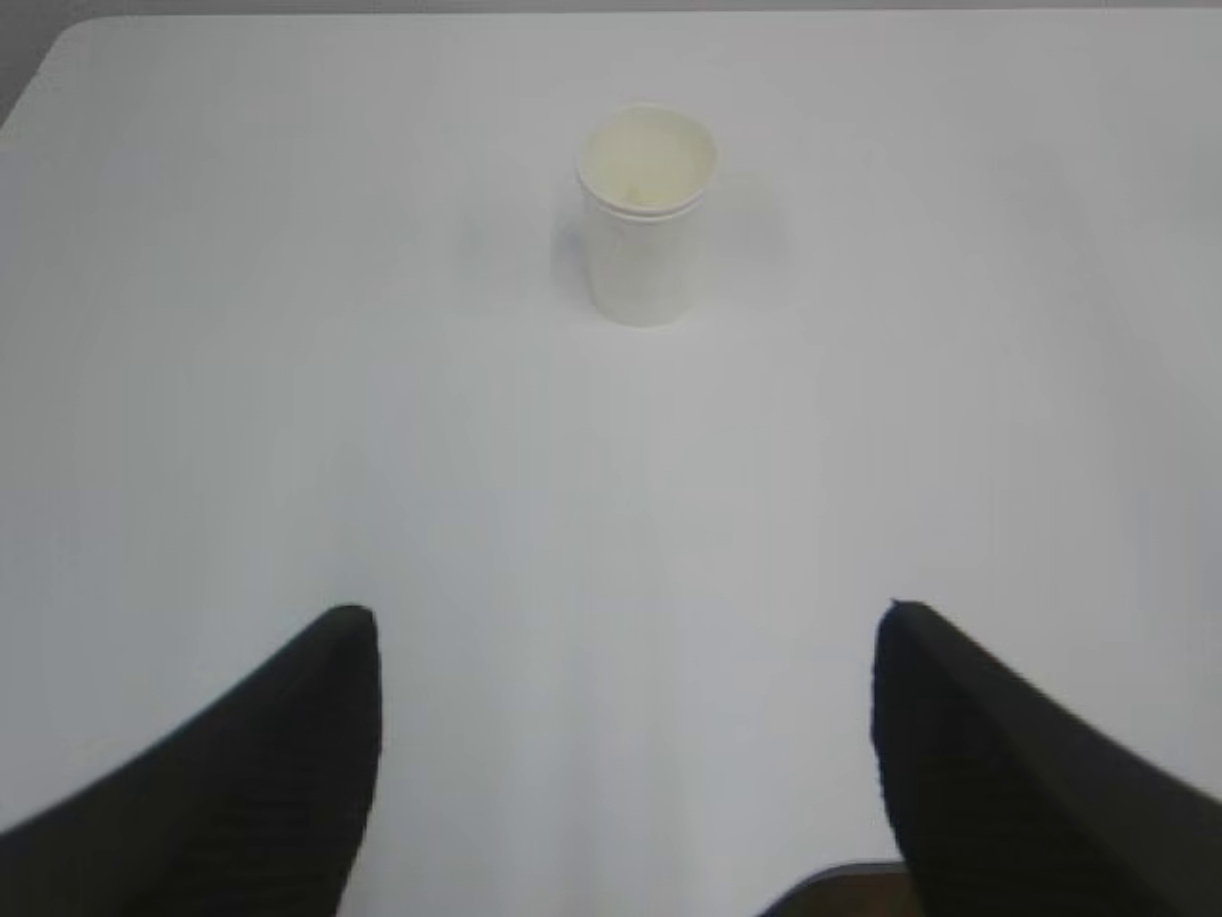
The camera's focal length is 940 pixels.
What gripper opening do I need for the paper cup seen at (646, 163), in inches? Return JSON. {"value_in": 2.1}
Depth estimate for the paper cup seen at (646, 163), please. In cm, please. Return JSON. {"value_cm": 47.4}
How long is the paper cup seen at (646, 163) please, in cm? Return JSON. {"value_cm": 10.5}
